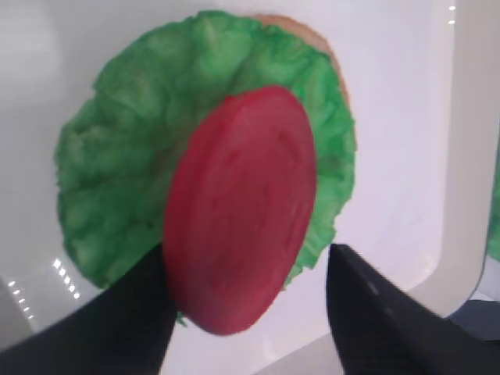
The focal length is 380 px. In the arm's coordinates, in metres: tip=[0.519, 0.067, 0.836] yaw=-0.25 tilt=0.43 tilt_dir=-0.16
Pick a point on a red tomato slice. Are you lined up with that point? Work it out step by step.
Red tomato slice: at (243, 207)
Spot straight below the gripper: (254, 258)
Gap right in the image ≈ -0.004 m
Gap up in the image ≈ 0.020 m
Image right, in the arm's axes = (cos(yaw), sin(yaw)) = (cos(-0.25), sin(-0.25)) = (0.969, -0.247)
Image up, in the arm's axes = (-sin(yaw), cos(yaw)) = (0.247, 0.969)
Move = gap right · image right + gap up · image up = -0.004 · (0.969, -0.247) + 0.020 · (0.247, 0.969) = (0.001, 0.020) m
Goal = tip + move = (0.519, 0.067) + (0.001, 0.020) = (0.520, 0.087) m
Distance to move = √(0.001² + 0.020²) = 0.02002 m
Lined up (within 0.02 m)? 0.02002 ≥ 0.02, so no
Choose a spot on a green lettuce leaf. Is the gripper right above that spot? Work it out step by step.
Green lettuce leaf: at (125, 156)
Spot straight below the gripper: (254, 258)
Gap right in the image ≈ -0.031 m
Gap up in the image ≈ 0.030 m
Image right, in the arm's axes = (cos(yaw), sin(yaw)) = (cos(-0.25), sin(-0.25)) = (0.969, -0.247)
Image up, in the arm's axes = (-sin(yaw), cos(yaw)) = (0.247, 0.969)
Move = gap right · image right + gap up · image up = -0.031 · (0.969, -0.247) + 0.030 · (0.247, 0.969) = (-0.023, 0.037) m
Goal = tip + move = (0.519, 0.067) + (-0.023, 0.037) = (0.496, 0.104) m
Distance to move = √((-0.023)² + 0.037²) = 0.044 m
Lined up (within 0.02 m)? 0.044 ≥ 0.02, so no
